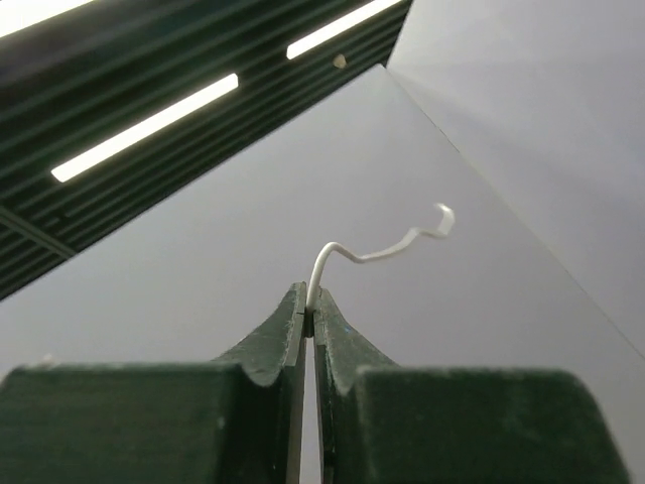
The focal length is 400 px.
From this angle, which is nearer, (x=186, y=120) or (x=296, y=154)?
(x=296, y=154)

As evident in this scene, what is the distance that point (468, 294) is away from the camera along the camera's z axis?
2.335 feet

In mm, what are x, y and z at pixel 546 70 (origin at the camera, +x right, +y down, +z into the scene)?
(331, -250, 556)

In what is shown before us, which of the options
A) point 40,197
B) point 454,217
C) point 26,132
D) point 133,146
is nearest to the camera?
point 454,217

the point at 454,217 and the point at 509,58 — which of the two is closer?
the point at 509,58

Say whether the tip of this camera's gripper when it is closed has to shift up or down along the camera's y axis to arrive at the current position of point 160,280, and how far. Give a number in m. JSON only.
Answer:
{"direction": "down", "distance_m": 0.039}

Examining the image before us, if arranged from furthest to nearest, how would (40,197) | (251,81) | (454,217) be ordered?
(251,81) → (40,197) → (454,217)

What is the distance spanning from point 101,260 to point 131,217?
88.55 inches

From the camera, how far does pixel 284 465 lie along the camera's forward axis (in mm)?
68

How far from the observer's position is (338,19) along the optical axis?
8.385ft

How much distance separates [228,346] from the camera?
24.69 inches

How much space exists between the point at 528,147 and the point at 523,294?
26.6 centimetres

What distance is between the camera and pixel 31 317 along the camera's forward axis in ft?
1.958

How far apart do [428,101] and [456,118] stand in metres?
0.067

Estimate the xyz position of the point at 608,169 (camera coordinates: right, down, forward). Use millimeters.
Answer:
(431, -111, 573)

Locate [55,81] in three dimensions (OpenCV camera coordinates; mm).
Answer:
(-1047, -665, 1580)

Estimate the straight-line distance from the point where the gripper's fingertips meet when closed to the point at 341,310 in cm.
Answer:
53.3

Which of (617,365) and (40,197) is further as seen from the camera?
(40,197)

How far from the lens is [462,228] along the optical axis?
2.445 feet

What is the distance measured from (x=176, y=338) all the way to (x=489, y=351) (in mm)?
529

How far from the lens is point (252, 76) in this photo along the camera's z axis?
95.29 inches

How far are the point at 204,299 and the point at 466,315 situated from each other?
1.491 feet

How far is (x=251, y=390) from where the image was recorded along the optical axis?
3.9cm

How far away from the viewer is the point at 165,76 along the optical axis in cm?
196.1

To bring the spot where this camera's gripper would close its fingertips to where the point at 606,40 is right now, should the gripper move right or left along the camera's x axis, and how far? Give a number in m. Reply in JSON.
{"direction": "right", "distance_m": 0.359}

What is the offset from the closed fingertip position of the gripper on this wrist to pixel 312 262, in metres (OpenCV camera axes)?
(-0.001, 0.011, 0.536)

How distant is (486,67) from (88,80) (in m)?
1.679
